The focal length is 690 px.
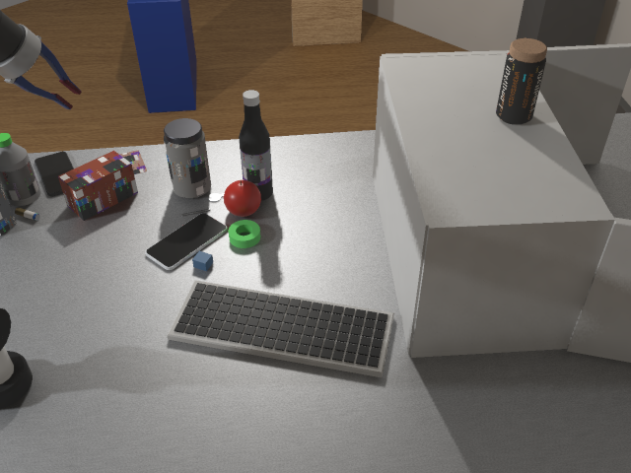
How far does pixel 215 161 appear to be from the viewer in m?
1.524

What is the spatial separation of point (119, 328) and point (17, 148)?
45.1 centimetres

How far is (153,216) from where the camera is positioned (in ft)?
4.552

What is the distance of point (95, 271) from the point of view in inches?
50.15

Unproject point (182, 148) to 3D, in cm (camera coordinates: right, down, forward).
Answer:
(-25.4, -16.9, 133.7)

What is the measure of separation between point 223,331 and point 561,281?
53.9cm

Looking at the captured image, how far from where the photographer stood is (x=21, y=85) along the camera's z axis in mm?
1075

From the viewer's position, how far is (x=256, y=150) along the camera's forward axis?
1337 mm

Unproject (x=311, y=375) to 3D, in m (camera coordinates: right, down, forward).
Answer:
(-0.007, 0.221, 1.098)

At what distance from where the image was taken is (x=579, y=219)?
37.20 inches

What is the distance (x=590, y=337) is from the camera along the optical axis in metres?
1.093

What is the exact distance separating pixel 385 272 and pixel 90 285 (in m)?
0.532

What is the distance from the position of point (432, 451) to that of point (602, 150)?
0.829 metres

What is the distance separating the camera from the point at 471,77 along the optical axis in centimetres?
123.3

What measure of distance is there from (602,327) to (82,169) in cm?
99.4

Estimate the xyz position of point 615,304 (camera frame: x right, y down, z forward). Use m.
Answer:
(0.452, 0.103, 1.035)

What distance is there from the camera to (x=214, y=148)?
156.0cm
